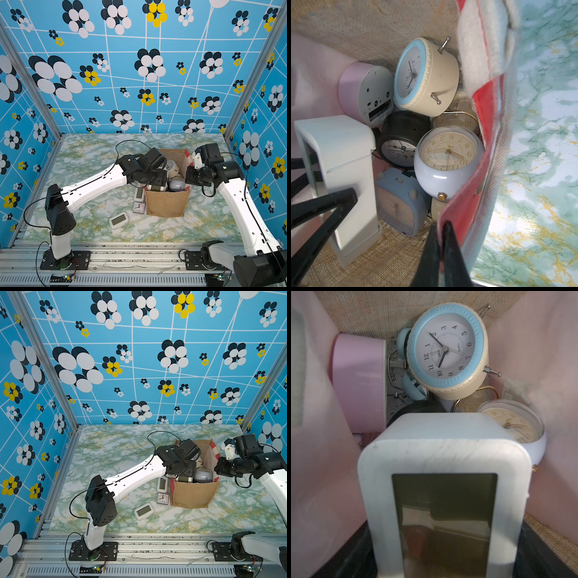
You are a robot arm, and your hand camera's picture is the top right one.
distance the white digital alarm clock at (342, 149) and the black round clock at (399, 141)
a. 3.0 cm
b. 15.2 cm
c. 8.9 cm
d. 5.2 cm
c
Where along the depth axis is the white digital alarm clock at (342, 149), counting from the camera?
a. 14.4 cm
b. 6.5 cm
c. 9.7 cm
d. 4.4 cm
a
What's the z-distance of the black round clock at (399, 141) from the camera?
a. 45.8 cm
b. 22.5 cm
b
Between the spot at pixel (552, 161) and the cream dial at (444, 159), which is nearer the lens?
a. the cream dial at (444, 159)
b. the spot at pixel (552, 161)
a
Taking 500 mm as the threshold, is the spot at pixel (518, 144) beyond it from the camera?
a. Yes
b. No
b
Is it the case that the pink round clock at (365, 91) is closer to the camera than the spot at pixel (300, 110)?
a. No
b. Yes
a
